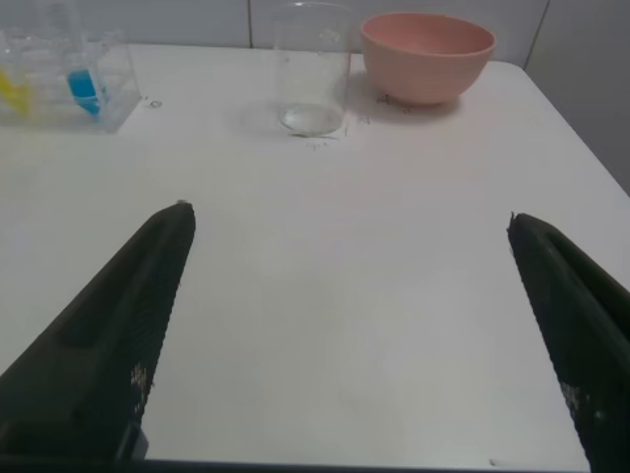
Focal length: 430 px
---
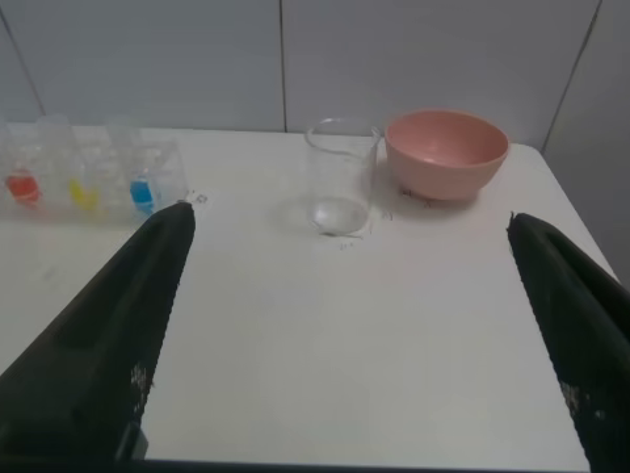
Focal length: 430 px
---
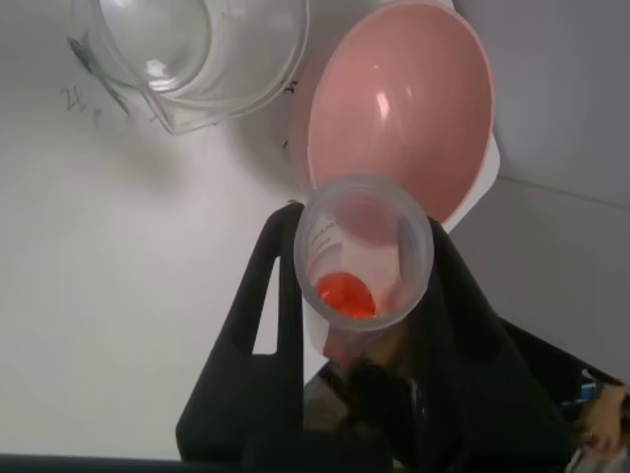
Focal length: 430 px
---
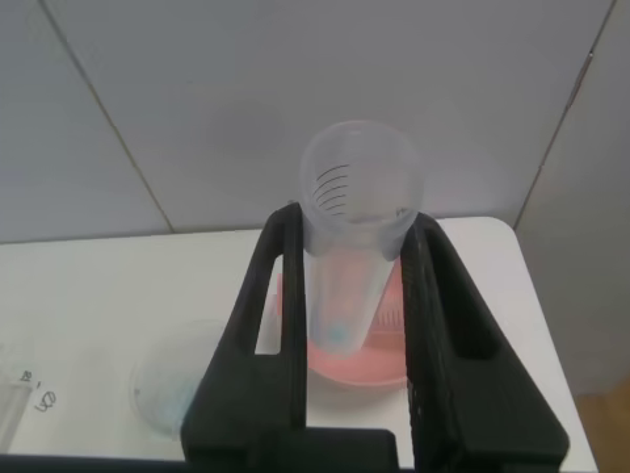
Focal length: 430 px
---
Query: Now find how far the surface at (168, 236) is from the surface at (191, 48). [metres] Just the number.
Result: 0.240
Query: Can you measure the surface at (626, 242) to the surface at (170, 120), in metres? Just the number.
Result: 0.544
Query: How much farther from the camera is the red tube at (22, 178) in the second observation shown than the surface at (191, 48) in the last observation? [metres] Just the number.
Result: 0.163
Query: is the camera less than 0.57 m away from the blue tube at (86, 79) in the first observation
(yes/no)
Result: yes
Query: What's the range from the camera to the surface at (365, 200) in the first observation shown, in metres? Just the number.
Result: 0.360
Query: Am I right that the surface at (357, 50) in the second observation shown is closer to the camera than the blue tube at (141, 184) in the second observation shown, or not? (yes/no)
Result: no
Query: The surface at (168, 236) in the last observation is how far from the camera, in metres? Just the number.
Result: 0.501
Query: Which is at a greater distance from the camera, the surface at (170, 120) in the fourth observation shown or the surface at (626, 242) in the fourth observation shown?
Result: surface at (626, 242) in the fourth observation shown
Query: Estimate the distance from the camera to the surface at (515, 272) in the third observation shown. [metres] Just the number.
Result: 0.580
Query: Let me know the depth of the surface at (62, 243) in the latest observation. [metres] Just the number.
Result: 0.514
